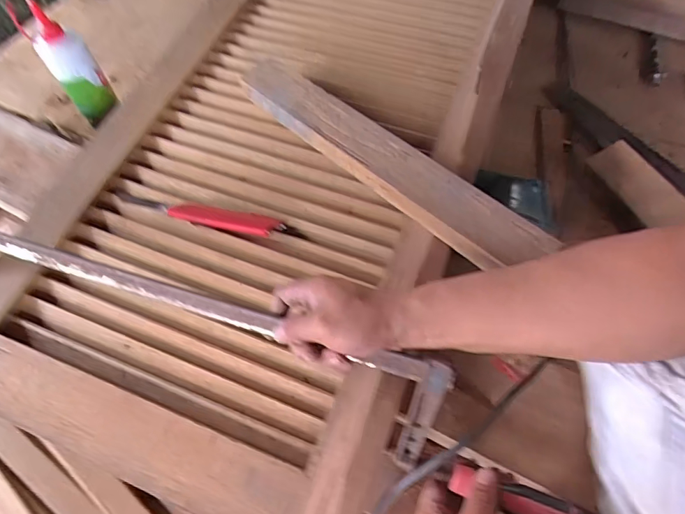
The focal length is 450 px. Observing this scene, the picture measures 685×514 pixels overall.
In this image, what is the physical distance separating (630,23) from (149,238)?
0.948 meters

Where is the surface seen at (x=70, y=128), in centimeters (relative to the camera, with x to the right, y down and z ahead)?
(-50.7, -24.1, 83.4)

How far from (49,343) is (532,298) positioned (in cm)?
49.2

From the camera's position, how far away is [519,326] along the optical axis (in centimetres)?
34.8

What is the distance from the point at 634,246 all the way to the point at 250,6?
0.690 m

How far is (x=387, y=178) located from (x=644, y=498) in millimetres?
374

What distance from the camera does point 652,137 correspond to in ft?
2.442

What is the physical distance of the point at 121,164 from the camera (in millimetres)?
592

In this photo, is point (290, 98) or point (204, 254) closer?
point (204, 254)

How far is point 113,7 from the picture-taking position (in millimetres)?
1021

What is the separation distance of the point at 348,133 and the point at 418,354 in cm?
29.4

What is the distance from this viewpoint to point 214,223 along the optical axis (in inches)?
21.05

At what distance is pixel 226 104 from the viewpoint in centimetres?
64.7

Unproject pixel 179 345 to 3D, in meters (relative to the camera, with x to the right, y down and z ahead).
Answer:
(-0.176, 0.095, 0.482)

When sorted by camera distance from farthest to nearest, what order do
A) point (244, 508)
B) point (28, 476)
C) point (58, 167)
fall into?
point (58, 167)
point (28, 476)
point (244, 508)

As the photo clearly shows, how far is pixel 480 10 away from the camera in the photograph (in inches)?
27.79

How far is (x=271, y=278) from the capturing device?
0.514 meters

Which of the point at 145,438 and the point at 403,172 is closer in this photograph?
the point at 145,438

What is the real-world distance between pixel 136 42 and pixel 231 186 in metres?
0.618

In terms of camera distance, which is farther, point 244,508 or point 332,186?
point 332,186

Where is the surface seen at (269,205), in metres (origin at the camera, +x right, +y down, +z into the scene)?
(-0.091, -0.064, 0.555)

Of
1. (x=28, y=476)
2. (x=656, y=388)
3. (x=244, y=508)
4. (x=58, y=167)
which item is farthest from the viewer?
(x=58, y=167)

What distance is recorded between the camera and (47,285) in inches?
20.40
